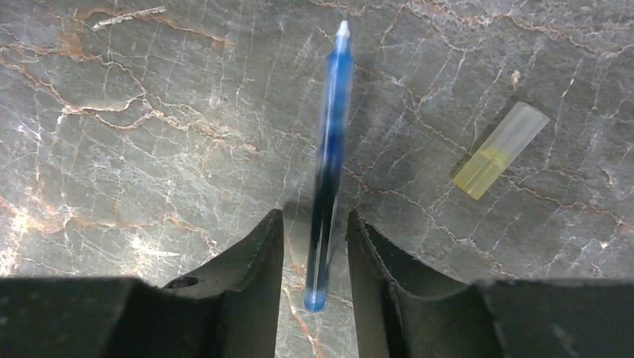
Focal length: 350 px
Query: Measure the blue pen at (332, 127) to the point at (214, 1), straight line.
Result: about 6.8 centimetres
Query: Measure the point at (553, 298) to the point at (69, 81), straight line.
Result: about 18.5 centimetres
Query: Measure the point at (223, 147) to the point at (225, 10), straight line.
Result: about 5.5 centimetres
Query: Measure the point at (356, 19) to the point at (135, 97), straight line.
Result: about 9.9 centimetres
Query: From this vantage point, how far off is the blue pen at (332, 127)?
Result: about 13.9 centimetres
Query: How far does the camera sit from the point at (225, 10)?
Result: about 13.8 centimetres
